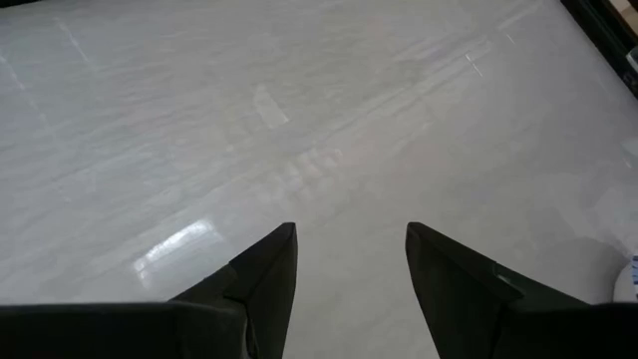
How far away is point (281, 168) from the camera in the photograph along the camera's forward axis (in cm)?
23.3

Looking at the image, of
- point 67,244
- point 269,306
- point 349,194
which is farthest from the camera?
point 349,194

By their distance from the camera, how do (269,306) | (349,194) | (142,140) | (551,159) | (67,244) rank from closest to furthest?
(269,306) < (67,244) < (142,140) < (349,194) < (551,159)

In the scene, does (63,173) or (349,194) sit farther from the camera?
(349,194)

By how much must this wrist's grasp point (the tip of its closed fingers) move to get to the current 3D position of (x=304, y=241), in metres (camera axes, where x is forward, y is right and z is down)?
(0.112, -0.022, 0.021)

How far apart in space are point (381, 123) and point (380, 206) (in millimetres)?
76

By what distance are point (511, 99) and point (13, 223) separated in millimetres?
439

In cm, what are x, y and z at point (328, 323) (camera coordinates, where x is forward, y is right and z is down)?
(21.1, 0.4, 9.2)

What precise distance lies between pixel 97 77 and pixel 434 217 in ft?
0.87

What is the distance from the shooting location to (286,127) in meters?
0.25

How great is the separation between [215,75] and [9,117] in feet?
0.41

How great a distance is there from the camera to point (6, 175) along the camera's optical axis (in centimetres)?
17.7

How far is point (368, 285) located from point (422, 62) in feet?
0.75

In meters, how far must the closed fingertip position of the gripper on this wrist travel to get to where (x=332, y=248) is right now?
0.12

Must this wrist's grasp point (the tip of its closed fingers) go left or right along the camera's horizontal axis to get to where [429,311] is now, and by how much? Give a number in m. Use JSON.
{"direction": "right", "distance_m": 0.019}

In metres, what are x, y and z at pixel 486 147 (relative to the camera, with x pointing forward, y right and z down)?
(0.318, 0.163, -0.035)

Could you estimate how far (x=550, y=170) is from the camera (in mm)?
342

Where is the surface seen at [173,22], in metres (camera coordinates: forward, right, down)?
(0.241, -0.112, -0.121)

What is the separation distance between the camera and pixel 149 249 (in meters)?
0.19

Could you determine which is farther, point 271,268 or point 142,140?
point 142,140

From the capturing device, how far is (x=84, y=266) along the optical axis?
0.18 metres

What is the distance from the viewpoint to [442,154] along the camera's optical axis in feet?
0.96

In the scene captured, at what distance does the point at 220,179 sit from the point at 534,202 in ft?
0.97

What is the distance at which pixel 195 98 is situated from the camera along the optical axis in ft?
0.75

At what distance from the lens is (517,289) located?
62mm

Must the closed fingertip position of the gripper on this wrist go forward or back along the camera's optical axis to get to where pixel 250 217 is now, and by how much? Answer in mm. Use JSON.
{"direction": "forward", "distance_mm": 104}

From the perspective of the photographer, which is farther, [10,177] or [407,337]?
[407,337]
